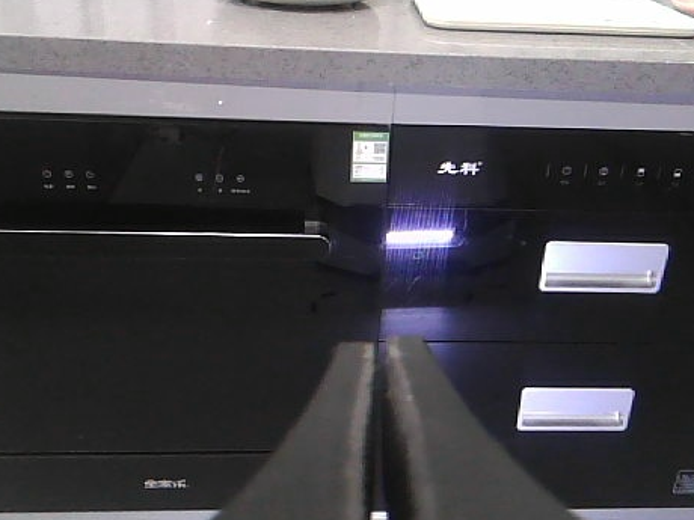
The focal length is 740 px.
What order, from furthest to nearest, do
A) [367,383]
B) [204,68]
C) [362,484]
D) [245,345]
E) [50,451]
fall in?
[50,451], [245,345], [204,68], [367,383], [362,484]

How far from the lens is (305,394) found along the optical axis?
3.501ft

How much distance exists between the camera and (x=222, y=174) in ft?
2.968

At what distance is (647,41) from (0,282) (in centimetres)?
86.7

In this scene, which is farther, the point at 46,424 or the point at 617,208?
the point at 46,424

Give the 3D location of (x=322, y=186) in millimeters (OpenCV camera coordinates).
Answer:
(-31, -91, 918)

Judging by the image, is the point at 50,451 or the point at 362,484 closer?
the point at 362,484

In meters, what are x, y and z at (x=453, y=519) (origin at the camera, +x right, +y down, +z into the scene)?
(0.010, 0.024, 0.072)

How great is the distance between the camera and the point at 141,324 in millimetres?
992

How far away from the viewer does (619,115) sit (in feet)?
2.899

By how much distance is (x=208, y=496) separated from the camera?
3.778 ft

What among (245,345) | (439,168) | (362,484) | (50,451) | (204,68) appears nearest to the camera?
(362,484)

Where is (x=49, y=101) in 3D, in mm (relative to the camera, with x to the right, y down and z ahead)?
(-336, -180, 850)

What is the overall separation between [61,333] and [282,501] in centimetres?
98.6

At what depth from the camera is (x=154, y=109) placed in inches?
33.86

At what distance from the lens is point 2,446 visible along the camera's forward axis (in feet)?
3.540

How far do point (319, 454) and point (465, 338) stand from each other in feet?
3.098

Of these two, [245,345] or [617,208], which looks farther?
[245,345]

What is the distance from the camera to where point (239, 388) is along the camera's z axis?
1.055 meters

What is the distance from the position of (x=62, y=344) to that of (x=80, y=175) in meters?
0.238

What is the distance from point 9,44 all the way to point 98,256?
26.8 cm

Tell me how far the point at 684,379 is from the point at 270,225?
62.8 cm

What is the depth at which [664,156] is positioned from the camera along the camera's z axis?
91.3 centimetres
